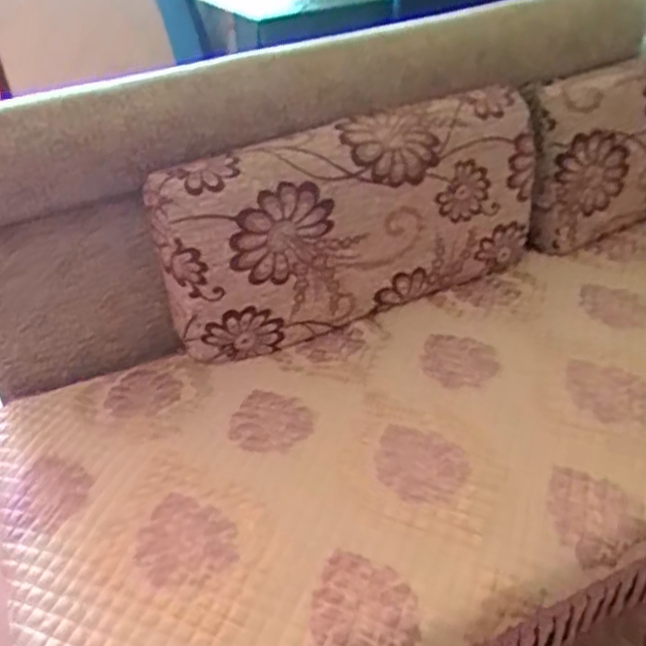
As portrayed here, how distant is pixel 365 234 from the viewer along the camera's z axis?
1178 millimetres

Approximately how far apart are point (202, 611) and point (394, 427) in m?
0.38

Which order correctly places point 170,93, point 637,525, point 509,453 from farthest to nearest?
1. point 170,93
2. point 509,453
3. point 637,525

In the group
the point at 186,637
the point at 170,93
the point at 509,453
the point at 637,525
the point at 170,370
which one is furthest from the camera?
the point at 170,370

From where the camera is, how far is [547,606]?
2.780 feet

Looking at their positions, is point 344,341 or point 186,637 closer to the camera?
point 186,637

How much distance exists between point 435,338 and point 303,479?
1.252 feet

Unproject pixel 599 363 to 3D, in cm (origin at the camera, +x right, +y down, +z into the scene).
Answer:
(44.1, 6.4, 109.8)

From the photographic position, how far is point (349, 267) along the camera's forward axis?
3.984 ft

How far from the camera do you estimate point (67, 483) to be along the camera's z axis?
977mm

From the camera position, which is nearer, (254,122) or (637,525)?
(637,525)

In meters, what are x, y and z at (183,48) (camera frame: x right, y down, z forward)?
(-0.462, -0.912, 2.285)

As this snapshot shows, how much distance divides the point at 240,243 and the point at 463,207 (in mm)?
417

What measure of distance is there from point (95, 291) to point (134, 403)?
0.22 metres

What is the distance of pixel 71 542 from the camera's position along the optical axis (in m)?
0.92

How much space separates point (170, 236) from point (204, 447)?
330mm

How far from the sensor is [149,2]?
2.37 meters

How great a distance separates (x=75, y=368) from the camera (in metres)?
1.22

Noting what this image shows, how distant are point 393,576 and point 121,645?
32.5 cm

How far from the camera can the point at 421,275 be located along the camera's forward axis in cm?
128.3

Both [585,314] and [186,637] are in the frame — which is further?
[585,314]

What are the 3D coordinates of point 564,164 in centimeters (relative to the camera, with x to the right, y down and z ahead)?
(43.3, -28.5, 123.9)

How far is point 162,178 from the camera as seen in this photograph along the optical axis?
1.06m
